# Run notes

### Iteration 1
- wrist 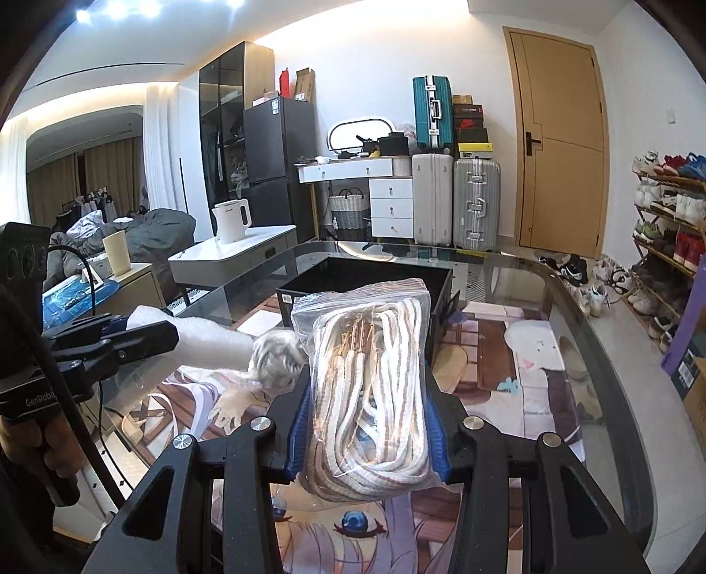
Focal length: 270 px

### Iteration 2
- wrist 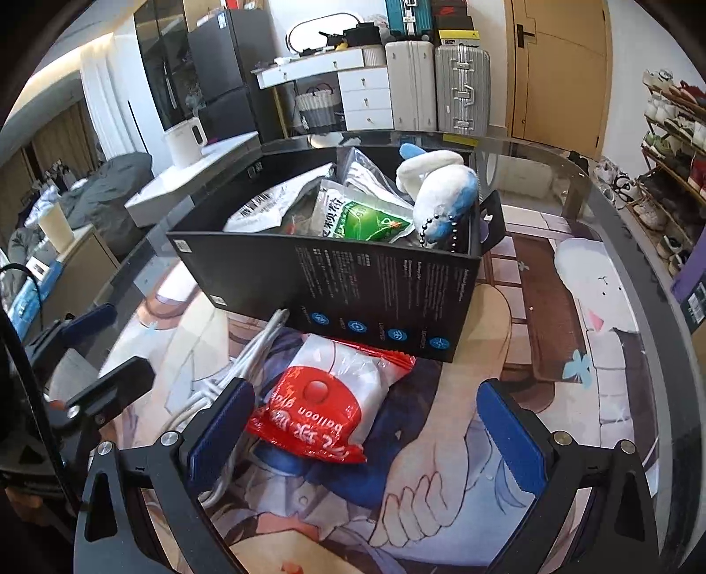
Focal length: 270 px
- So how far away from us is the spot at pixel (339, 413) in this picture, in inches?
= 4.3
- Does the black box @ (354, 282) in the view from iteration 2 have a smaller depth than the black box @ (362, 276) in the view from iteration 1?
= yes
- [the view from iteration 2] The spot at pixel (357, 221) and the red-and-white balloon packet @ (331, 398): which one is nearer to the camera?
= red-and-white balloon packet @ (331, 398)
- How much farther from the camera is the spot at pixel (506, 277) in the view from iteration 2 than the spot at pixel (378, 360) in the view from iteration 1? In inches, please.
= 2.5
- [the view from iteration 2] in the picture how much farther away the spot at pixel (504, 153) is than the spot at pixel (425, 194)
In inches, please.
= 10.6
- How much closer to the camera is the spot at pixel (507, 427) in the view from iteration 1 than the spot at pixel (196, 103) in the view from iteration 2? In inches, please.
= 53.6
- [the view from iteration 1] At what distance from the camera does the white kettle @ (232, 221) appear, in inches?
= 50.0
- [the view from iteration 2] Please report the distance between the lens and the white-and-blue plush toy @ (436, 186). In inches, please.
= 4.1
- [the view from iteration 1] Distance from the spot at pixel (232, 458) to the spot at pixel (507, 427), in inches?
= 8.6
